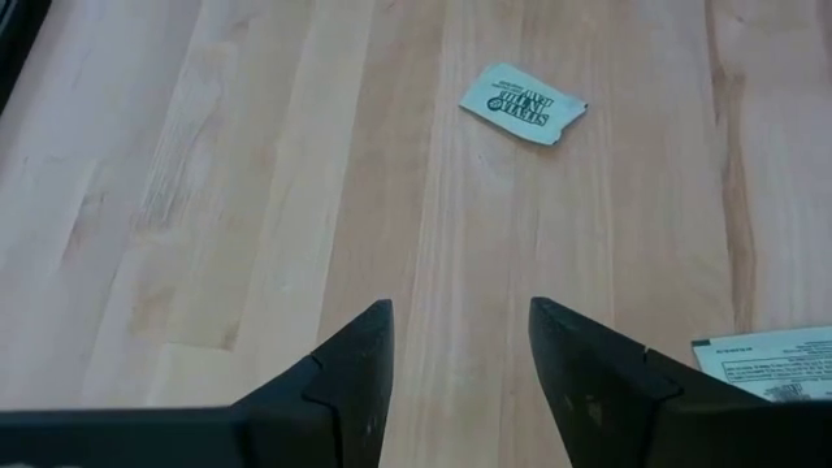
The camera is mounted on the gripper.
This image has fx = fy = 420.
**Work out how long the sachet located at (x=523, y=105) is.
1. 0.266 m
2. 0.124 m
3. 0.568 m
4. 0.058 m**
4.

